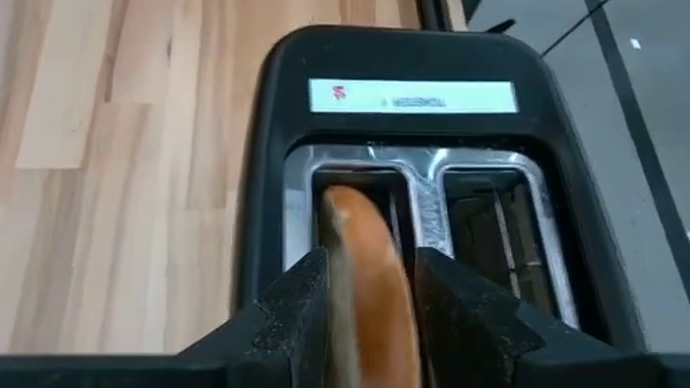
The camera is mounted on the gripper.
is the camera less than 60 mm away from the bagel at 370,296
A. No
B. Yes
A.
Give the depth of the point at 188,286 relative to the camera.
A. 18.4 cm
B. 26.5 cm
B.
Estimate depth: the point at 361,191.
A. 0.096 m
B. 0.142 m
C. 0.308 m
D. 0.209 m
B.
